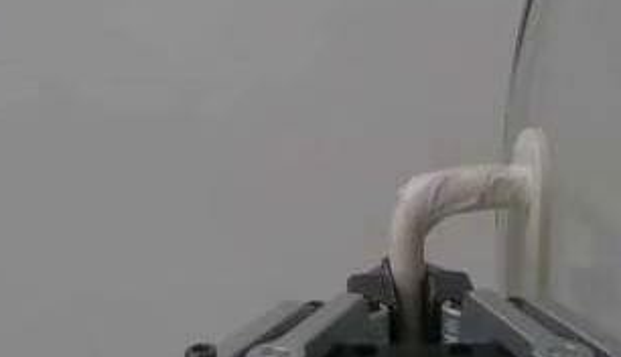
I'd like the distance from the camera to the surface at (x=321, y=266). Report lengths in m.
roughly 0.547 metres
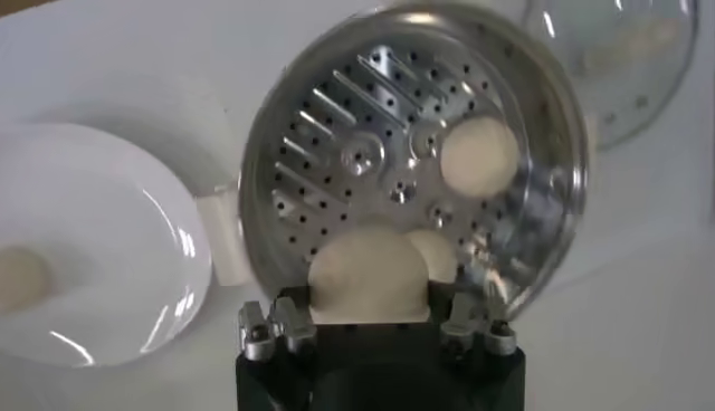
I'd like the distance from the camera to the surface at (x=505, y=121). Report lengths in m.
roughly 0.361 metres
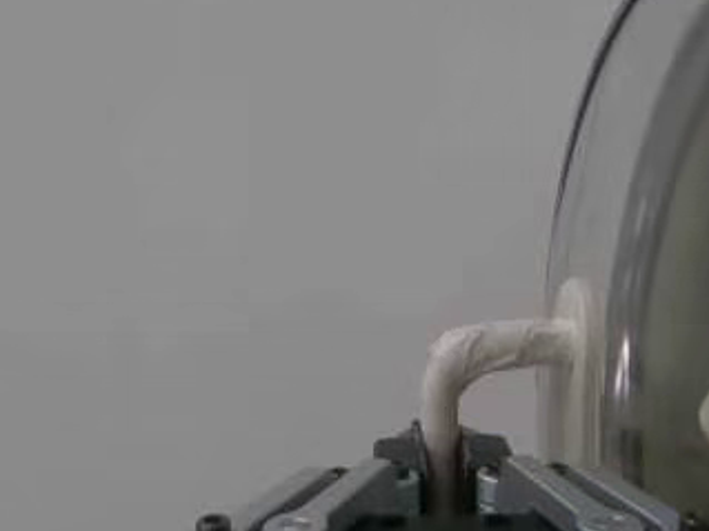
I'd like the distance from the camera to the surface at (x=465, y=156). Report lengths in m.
roughly 0.493 metres
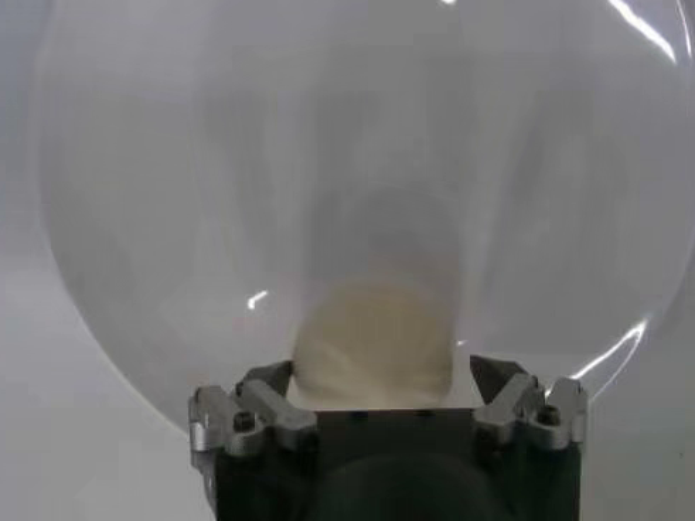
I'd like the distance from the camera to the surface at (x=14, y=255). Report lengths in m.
roughly 0.242 metres
